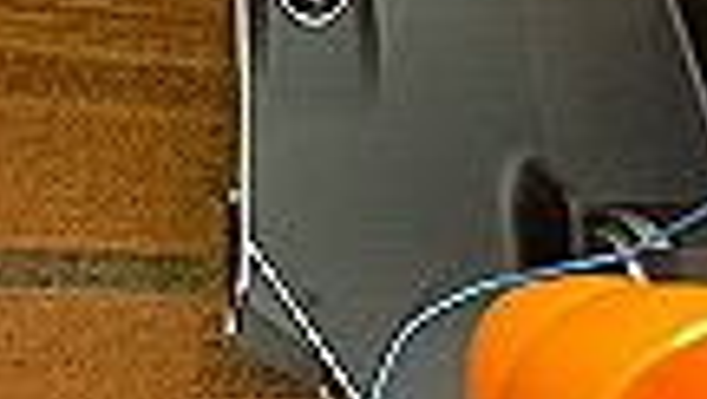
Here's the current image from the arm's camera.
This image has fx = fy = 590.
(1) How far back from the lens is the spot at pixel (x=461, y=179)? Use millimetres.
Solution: Its depth is about 446 mm.
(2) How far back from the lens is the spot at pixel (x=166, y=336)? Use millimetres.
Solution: Its depth is about 679 mm.
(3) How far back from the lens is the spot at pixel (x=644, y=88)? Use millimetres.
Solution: Its depth is about 523 mm.
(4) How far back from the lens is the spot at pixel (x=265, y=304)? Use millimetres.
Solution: Its depth is about 404 mm.
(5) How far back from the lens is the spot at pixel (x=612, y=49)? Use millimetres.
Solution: Its depth is about 525 mm.
